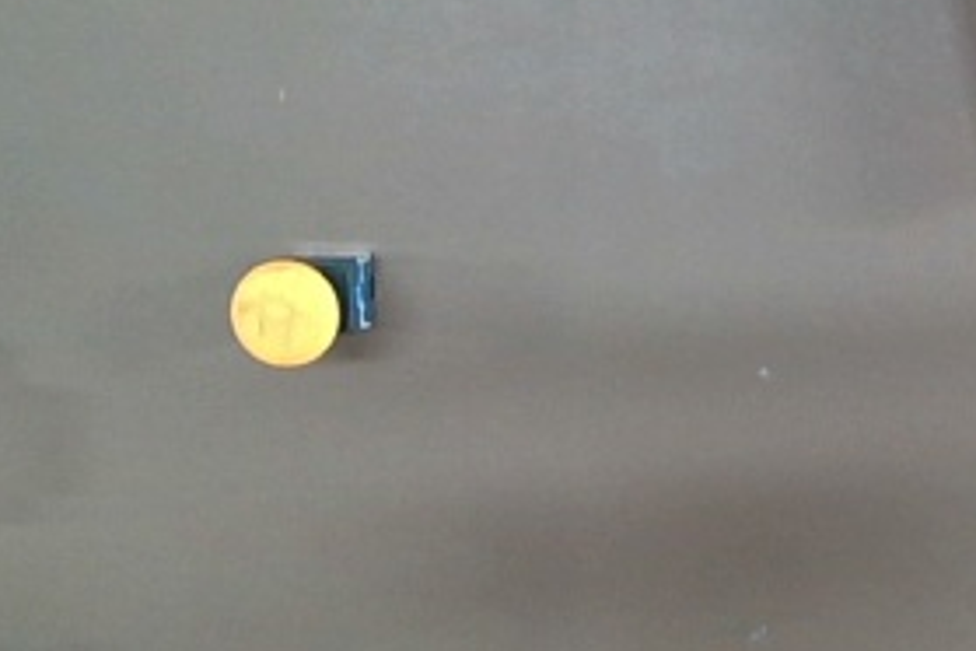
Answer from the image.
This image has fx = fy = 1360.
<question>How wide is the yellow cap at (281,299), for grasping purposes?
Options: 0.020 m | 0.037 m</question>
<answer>0.037 m</answer>
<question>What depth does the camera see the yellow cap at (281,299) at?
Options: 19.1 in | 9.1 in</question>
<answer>19.1 in</answer>
